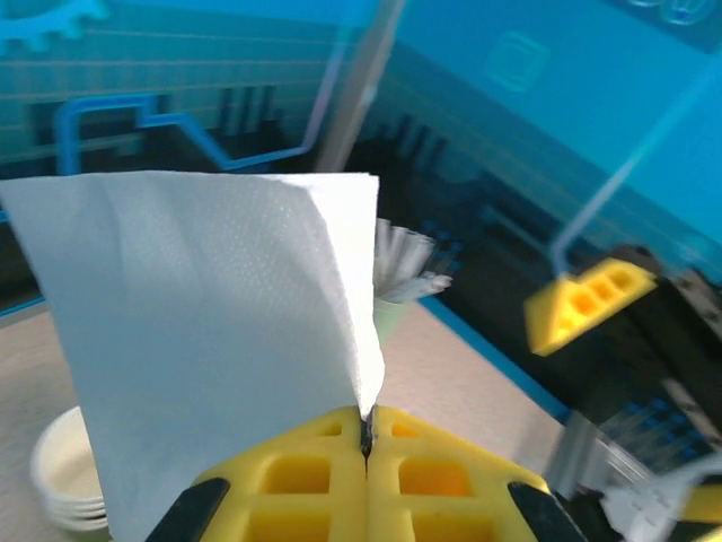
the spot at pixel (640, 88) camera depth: 25.2 inches
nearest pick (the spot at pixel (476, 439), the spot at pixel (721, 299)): the spot at pixel (721, 299)
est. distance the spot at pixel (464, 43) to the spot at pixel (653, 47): 11.4 inches
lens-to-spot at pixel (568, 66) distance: 26.9 inches
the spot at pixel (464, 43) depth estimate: 30.1 inches
